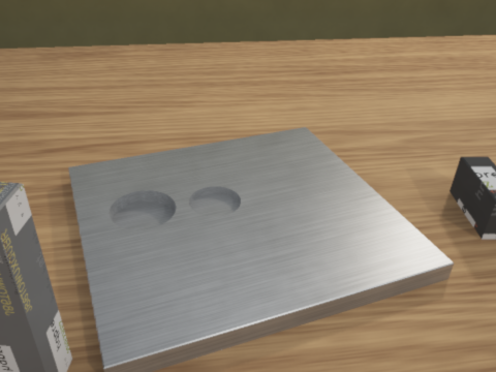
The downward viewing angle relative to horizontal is 34°.
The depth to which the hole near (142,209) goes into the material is 0.009m.
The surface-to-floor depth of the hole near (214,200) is 0.006m.
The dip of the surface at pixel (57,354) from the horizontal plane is 90°.
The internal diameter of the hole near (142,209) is 0.040m.
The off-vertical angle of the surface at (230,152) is 90°.
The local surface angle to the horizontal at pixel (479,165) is 0°.
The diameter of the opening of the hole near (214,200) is 0.033m.
